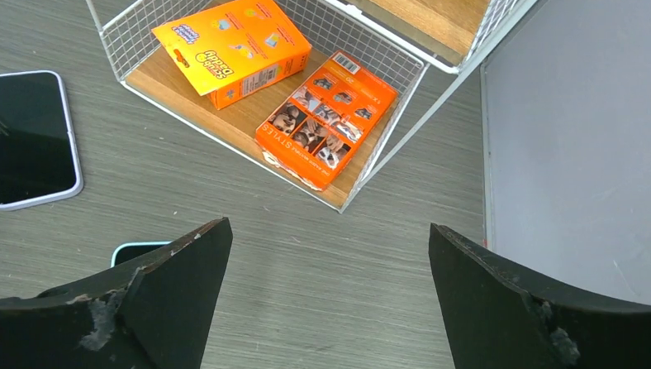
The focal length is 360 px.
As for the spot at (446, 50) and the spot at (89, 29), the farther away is the spot at (89, 29).
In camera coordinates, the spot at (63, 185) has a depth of 35.5 centimeters.
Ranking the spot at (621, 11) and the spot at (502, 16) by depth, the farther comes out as the spot at (621, 11).
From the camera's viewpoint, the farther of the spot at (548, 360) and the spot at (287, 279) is the spot at (287, 279).
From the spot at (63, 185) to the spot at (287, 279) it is 24.0 centimeters.
